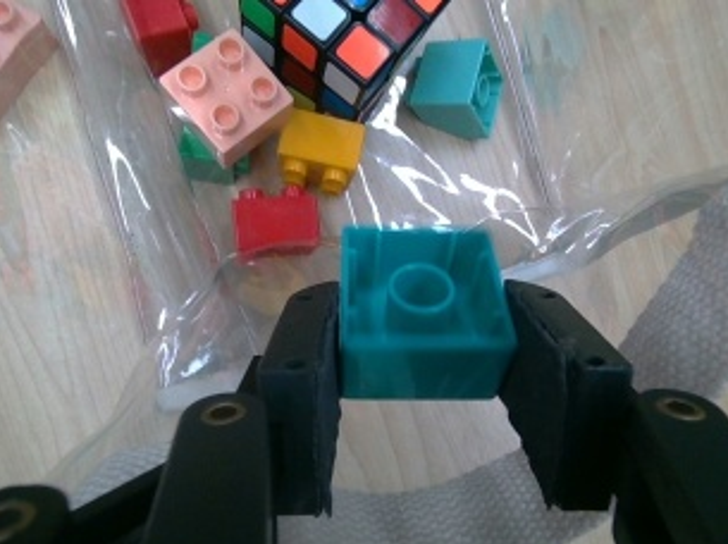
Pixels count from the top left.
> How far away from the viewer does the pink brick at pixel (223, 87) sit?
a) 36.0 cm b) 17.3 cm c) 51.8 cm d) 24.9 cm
b
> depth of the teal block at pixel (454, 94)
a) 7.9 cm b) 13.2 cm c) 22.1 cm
c
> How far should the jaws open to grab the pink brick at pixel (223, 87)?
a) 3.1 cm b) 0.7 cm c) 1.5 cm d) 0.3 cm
a
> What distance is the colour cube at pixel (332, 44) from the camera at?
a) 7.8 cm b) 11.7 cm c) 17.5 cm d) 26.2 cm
c
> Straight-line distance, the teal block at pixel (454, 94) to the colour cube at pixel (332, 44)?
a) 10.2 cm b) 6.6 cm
b
